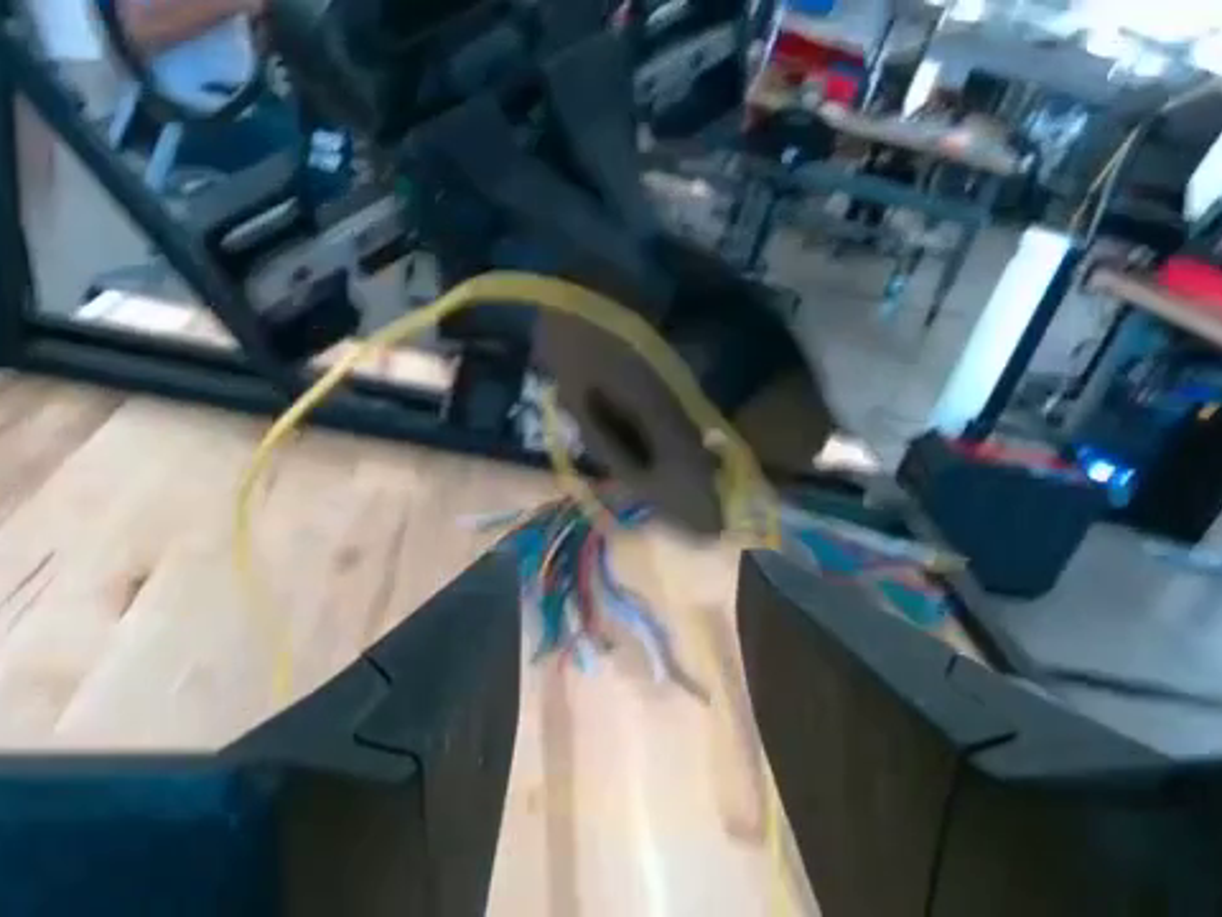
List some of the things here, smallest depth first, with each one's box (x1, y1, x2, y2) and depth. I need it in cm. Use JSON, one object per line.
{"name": "colorful wire bundle", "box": [479, 499, 710, 703], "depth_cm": 49.6}
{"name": "wooden desk", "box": [746, 84, 1023, 178], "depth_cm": 374.4}
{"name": "red box", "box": [769, 28, 868, 104], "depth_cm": 409.0}

